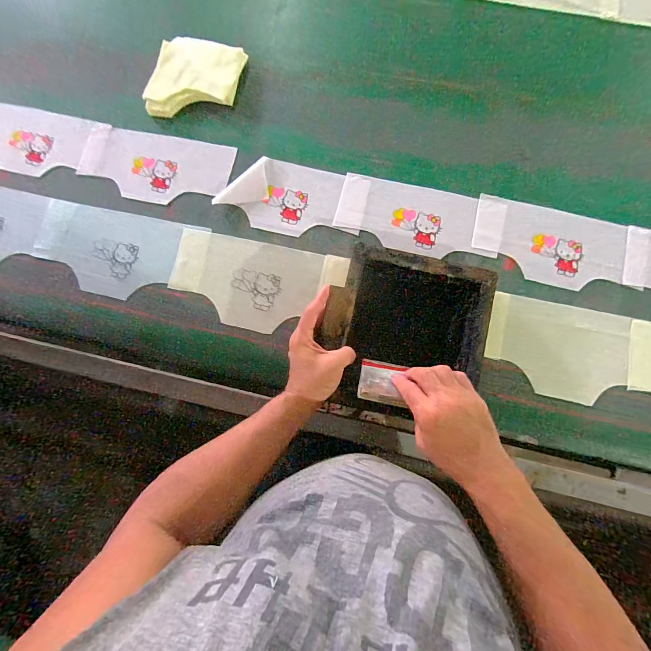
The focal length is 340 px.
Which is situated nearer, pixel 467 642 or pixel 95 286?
pixel 467 642

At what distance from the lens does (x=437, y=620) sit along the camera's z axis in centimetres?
26.2

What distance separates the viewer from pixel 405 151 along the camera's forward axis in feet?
2.298

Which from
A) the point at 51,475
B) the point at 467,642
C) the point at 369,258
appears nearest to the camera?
the point at 467,642

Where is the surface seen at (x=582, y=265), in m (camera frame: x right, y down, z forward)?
(0.431, -0.100, 0.572)

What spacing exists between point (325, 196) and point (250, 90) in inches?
11.10

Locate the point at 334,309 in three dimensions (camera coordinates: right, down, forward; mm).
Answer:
(14, -23, 497)

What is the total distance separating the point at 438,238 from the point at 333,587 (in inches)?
20.25

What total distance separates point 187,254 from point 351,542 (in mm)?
511

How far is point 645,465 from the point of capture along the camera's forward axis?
53.2 cm

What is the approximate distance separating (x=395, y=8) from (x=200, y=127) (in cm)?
45.8

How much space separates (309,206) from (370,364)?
301mm

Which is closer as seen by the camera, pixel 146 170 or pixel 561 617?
pixel 561 617

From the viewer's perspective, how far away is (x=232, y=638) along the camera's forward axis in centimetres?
21.4

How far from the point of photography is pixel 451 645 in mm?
249

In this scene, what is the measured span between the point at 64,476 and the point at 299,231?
1.579 meters

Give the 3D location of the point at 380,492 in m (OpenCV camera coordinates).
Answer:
(0.057, 0.174, 0.355)

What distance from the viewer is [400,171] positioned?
0.702 m

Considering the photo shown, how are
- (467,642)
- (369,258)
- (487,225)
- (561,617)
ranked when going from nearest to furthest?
(467,642) → (561,617) → (369,258) → (487,225)

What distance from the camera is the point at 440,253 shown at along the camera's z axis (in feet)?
1.913

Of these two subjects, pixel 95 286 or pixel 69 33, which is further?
pixel 69 33

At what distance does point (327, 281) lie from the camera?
576mm

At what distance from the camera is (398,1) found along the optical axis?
26.97 inches
